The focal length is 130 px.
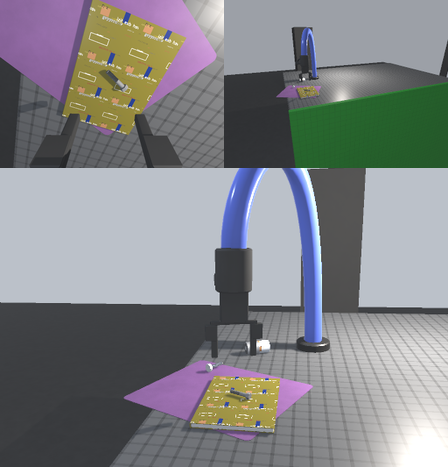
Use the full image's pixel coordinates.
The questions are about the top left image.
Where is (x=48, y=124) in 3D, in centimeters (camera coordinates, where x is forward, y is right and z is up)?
(28.8, -14.1, -9.0)

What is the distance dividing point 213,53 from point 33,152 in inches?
17.46

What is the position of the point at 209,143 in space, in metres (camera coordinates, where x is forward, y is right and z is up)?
(0.310, 0.230, -0.140)

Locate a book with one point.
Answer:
[125,57]

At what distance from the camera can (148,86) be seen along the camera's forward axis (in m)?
0.233

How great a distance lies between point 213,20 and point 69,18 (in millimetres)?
214

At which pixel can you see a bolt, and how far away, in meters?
(117, 81), 0.218 meters

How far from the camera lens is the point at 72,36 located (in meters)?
0.206

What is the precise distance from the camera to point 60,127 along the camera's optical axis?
29.0cm

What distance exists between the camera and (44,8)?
18.9cm

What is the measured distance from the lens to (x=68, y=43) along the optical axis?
0.691 feet

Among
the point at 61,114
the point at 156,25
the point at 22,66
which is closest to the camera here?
the point at 156,25

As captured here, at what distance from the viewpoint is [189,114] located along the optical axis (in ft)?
0.894

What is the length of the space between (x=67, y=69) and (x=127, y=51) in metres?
0.108

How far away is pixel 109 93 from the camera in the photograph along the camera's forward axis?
0.240 metres

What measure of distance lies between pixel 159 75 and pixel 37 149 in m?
0.335

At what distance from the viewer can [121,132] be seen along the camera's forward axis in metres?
0.282

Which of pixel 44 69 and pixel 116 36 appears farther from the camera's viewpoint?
pixel 44 69

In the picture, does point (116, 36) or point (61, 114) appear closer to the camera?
point (116, 36)
